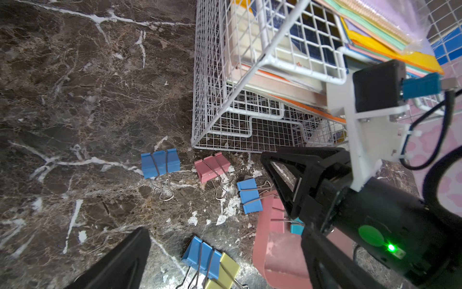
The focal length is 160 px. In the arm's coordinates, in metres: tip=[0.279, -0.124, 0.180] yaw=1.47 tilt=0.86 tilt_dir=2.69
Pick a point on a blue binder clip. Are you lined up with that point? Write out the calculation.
Blue binder clip: pixel (159, 163)
Going straight down, the gripper lands at: (184, 215)
Offset right in the picture: about -0.043 m
Offset up in the picture: about 0.067 m
Picture right, in the arm's axes = (cos(yaw), sin(yaw)) = (cos(1.47), sin(1.47)) = (0.101, 0.995)
Picture up, in the arm's axes = (-sin(yaw), cos(yaw)) = (-0.995, 0.101)
Move = offset right * picture right + offset up * picture up = -0.043 * (0.101, 0.995) + 0.067 * (-0.995, 0.101) = (-0.071, -0.036) m
Target = tip + move = (0.279, -0.124) + (-0.071, -0.036) = (0.208, -0.160) m
Distance to move = sqrt((-0.071)^2 + (-0.036)^2) = 0.080 m
Lined up (within 0.02 m)? 0.080 >= 0.02, so no
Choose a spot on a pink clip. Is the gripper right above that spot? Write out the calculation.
Pink clip: pixel (209, 166)
Going straight down, the gripper lands at: (184, 215)
Offset right in the picture: about 0.029 m
Offset up in the picture: about 0.068 m
Picture right, in the arm's axes = (cos(yaw), sin(yaw)) = (cos(1.47), sin(1.47)) = (0.101, 0.995)
Picture up, in the arm's axes = (-sin(yaw), cos(yaw)) = (-0.995, 0.101)
Move = offset right * picture right + offset up * picture up = 0.029 * (0.101, 0.995) + 0.068 * (-0.995, 0.101) = (-0.065, 0.036) m
Target = tip + move = (0.279, -0.124) + (-0.065, 0.036) = (0.214, -0.088) m
Distance to move = sqrt((-0.065)^2 + 0.036^2) = 0.074 m
Lined up (within 0.02 m)? 0.074 >= 0.02, so no
